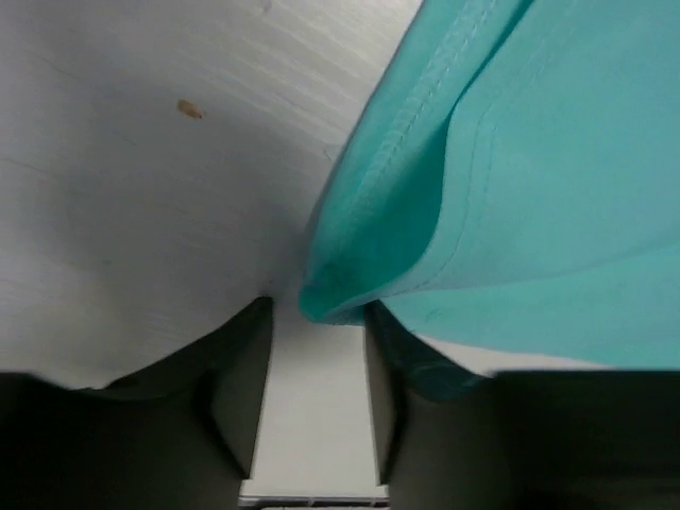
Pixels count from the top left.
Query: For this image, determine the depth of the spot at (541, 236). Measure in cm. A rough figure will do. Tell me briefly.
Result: That's 15 cm.
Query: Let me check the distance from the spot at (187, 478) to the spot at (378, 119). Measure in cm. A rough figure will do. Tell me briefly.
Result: I get 9 cm.
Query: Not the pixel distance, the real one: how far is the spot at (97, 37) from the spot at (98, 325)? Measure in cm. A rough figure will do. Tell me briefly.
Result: Somewhere around 9 cm.
